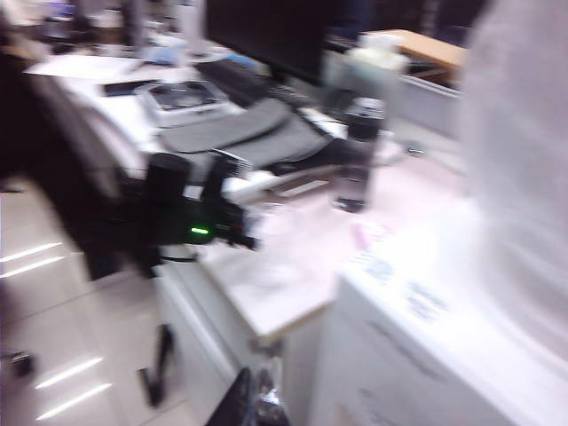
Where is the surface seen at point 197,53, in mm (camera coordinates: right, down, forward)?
(-317, -548, 1405)

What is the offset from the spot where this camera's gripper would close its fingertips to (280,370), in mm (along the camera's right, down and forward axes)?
(-4, 194, 492)

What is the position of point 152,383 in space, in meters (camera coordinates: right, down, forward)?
(-0.424, 0.534, 1.258)

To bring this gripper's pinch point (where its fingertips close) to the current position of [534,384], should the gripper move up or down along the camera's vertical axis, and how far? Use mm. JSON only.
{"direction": "down", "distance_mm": 71}

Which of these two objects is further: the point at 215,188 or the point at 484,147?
the point at 215,188

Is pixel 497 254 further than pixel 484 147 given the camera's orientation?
Yes

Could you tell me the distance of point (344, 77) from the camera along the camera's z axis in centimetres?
103.1

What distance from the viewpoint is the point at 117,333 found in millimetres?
1423

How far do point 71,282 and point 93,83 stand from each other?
2.732ft

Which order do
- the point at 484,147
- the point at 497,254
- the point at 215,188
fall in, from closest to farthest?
the point at 484,147, the point at 497,254, the point at 215,188

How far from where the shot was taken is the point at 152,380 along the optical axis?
1.27m

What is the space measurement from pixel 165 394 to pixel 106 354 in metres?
0.26

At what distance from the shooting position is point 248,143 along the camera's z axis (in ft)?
2.69

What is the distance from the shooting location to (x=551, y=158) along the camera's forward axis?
0.670 ft

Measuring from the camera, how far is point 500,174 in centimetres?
25.3

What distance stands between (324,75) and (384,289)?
68.1cm

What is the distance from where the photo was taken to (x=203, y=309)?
779 mm

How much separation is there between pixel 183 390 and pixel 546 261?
4.105 feet

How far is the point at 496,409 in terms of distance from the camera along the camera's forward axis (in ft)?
0.80

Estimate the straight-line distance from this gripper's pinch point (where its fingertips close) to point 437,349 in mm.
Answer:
217

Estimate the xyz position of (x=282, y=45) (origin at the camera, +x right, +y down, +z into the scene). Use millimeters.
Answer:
(-15, -393, 958)

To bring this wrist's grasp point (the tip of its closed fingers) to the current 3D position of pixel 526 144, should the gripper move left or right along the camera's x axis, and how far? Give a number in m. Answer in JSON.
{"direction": "right", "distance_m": 0.141}

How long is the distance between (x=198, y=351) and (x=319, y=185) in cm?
40.9

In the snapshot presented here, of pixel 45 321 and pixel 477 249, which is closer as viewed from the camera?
pixel 477 249

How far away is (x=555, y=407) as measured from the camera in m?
0.24

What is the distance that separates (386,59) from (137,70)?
0.86 metres

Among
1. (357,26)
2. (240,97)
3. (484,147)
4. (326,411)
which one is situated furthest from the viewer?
(357,26)
